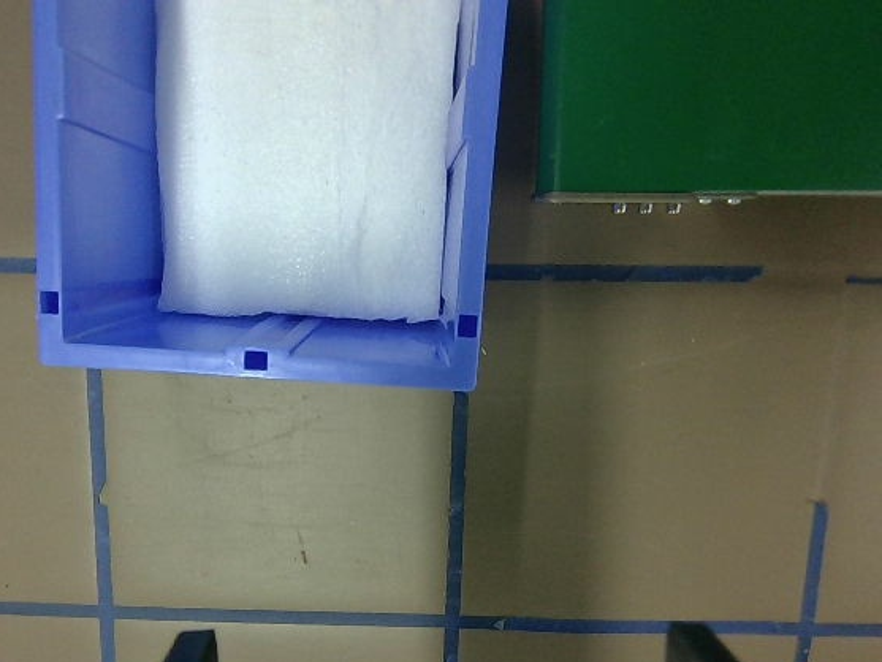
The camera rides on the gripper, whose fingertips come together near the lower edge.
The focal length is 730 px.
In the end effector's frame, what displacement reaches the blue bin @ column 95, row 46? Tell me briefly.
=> Should be 0.150 m left, 0.195 m up and 0.212 m forward.
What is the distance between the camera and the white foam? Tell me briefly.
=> About 0.414 m from the camera.
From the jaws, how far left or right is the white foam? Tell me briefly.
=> Approximately 0.058 m left.
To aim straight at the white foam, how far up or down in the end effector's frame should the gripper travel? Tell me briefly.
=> Just 0.181 m up.
